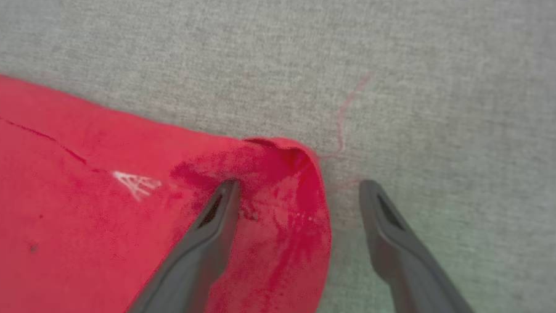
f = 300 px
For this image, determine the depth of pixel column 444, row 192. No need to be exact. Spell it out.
ten centimetres
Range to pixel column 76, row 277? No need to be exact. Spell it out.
eleven centimetres
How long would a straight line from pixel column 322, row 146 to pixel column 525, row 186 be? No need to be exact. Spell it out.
seven centimetres
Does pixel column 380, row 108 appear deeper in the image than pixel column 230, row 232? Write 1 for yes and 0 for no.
1
